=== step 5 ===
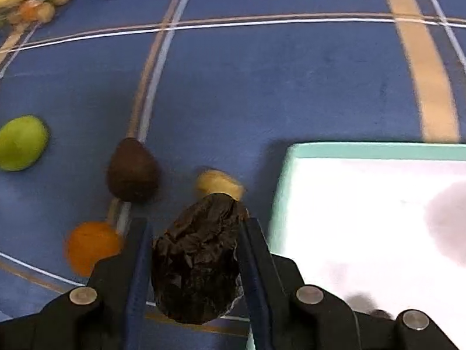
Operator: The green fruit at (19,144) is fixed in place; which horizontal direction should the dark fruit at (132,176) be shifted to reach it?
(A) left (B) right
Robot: A
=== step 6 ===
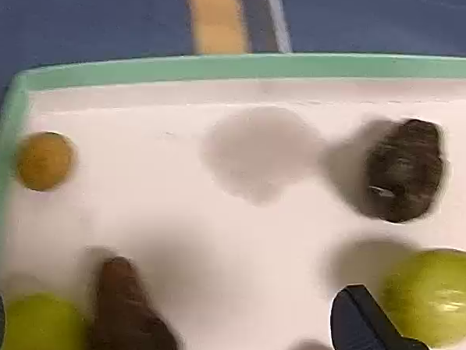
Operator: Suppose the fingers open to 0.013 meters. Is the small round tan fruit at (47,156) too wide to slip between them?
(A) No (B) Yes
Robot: B
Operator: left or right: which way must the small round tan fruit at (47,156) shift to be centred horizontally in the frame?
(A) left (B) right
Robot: B
